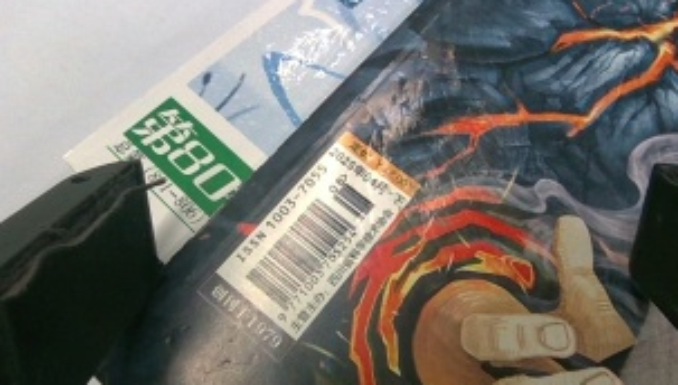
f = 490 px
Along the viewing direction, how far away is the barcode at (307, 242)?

From where the picture was taken, the barcode at (307, 242) is about 9 centimetres away.

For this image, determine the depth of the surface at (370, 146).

The z-distance from the camera to the surface at (370, 146) is 10 centimetres.

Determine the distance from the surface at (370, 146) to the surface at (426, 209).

The surface at (426, 209) lies at a distance from the surface at (370, 146) of about 2 centimetres.

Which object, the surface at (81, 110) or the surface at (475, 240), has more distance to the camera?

Of the two, the surface at (81, 110) and the surface at (475, 240), the farther is the surface at (81, 110).

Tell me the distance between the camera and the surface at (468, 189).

The distance from the camera to the surface at (468, 189) comes out to 10 centimetres.

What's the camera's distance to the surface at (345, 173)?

The depth of the surface at (345, 173) is 10 centimetres.

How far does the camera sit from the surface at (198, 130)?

From where the picture was taken, the surface at (198, 130) is about 11 centimetres away.

